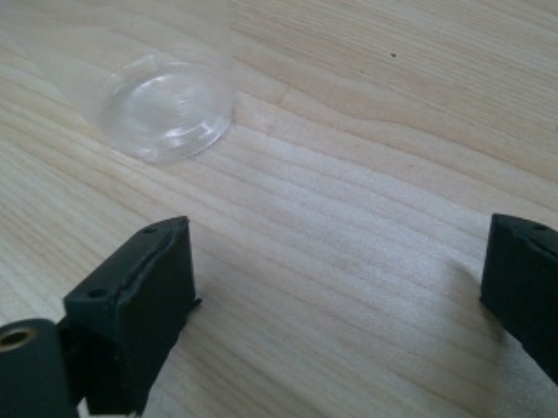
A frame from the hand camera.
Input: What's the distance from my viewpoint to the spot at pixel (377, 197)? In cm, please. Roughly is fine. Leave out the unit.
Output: 12
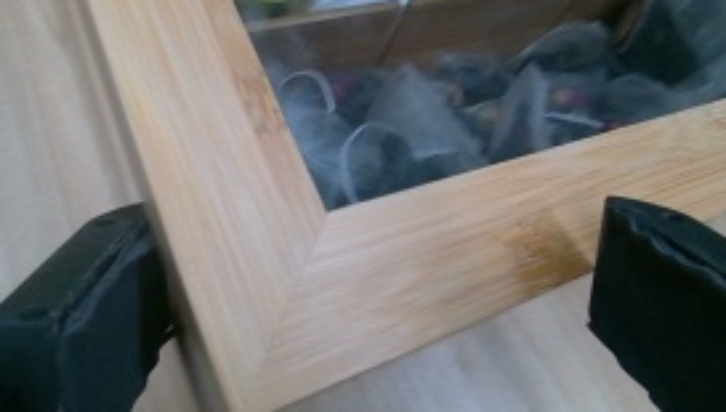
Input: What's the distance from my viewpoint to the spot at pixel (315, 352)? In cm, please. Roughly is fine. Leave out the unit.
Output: 10
